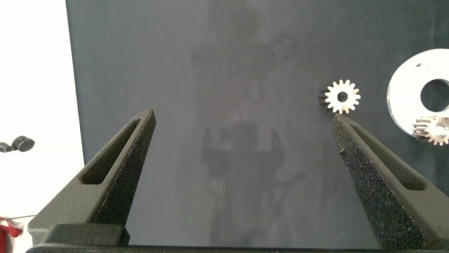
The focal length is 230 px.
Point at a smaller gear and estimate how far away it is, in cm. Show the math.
Pixel: (431, 127)
Opposite edges: (430, 117), (430, 142)
Size in pixels = 142 - 117 = 25 px
Actual size ≈ 3.7 cm
Depth = focal length · actual size / size in pixels = 230 · 3.7 / 25 = 34.0 cm
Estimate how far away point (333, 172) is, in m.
0.371
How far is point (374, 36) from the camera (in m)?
0.355
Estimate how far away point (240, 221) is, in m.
0.388
